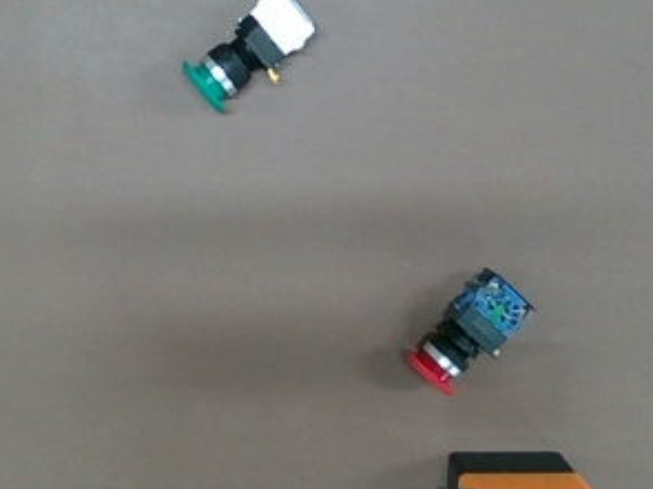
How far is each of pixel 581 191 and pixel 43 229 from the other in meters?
0.339

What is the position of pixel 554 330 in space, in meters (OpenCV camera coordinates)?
(0.145, 0.055, 0.570)

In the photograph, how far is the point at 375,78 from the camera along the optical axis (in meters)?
0.526

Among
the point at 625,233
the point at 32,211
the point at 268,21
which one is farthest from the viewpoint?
the point at 625,233

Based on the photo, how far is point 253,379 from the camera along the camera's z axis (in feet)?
1.843

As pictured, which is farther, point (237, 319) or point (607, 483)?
point (607, 483)

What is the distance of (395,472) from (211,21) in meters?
0.317

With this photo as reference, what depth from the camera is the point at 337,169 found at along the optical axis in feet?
1.760

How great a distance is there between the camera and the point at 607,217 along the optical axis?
1.827 feet

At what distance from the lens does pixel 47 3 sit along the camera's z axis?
500mm

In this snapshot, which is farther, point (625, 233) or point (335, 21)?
point (625, 233)

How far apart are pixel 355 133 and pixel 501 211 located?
10.5cm

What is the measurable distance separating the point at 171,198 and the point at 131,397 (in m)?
0.135

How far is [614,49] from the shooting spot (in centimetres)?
53.4

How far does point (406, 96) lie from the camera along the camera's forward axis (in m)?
0.530

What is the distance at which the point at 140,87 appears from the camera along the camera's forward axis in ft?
1.692

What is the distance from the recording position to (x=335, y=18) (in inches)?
20.35

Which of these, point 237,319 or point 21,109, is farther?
point 237,319

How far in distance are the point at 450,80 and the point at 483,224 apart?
9.3 cm

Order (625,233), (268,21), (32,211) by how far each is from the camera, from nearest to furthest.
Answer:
(268,21) → (32,211) → (625,233)

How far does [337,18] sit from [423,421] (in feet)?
0.872

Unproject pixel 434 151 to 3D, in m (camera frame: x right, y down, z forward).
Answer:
(0.066, -0.058, 0.539)

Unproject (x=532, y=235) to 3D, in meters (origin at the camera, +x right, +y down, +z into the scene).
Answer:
(0.129, -0.006, 0.556)
